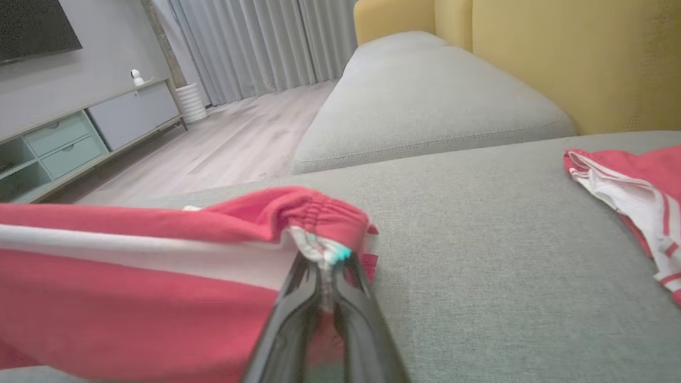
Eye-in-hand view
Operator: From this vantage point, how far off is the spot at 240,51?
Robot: ~3.63m
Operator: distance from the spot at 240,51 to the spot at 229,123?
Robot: ~1.31m
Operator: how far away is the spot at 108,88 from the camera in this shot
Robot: ~2.51m
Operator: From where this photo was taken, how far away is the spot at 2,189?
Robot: ~1.54m
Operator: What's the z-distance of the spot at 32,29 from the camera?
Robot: ~1.94m
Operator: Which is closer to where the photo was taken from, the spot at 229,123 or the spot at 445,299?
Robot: the spot at 445,299
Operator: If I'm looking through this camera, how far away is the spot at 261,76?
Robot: ~3.73m
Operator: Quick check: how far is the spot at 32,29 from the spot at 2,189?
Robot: ~1.16m
